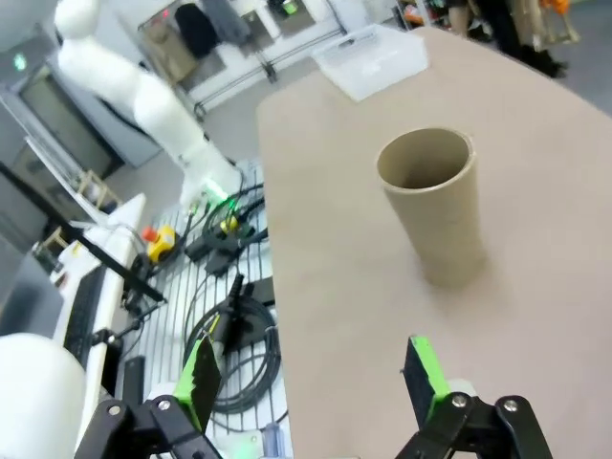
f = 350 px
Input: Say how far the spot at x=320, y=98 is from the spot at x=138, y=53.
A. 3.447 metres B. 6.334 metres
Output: A
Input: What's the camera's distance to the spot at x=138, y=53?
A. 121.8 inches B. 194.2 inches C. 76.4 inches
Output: A
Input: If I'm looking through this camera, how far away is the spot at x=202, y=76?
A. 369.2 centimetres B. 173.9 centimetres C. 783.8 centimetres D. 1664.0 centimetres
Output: A
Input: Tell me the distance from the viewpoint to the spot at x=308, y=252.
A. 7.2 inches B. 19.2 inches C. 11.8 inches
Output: B
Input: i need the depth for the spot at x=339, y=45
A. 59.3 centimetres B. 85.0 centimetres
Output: B
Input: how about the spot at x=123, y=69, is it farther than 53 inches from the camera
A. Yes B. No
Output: B
